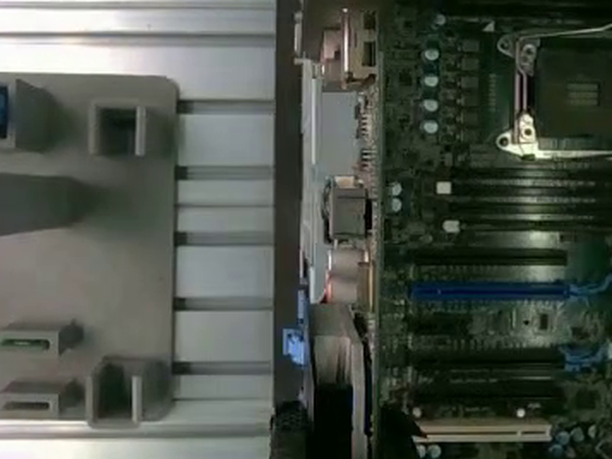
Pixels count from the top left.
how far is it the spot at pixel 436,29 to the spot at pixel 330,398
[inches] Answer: 11.7 inches.
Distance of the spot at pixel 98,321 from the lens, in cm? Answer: 40.5 centimetres.
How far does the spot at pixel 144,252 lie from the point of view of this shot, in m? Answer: 0.404 metres.
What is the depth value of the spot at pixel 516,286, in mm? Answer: 394 millimetres.
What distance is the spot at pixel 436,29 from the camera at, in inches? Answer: 15.2 inches.
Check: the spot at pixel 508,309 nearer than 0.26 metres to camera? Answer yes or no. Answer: No.
